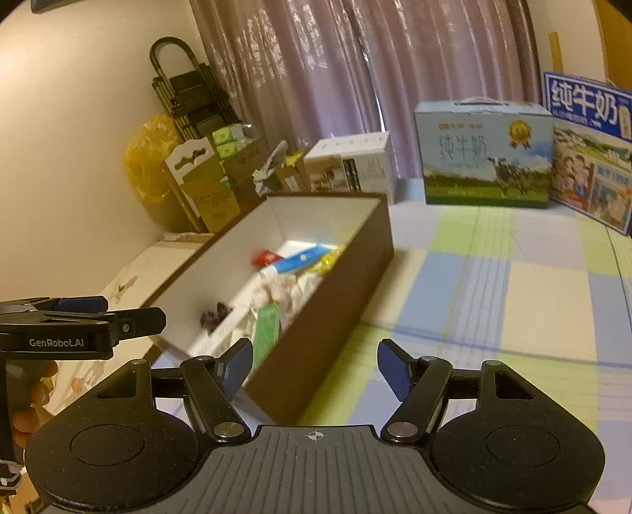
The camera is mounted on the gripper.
farther one between the checked cloth at [494, 297] and point [158, 118]	point [158, 118]
point [183, 307] distance to camera	43.2 centimetres
range point [333, 143] to the checked cloth at [494, 297]	48.2 centimetres
estimated depth of point [341, 95]	140.7 centimetres
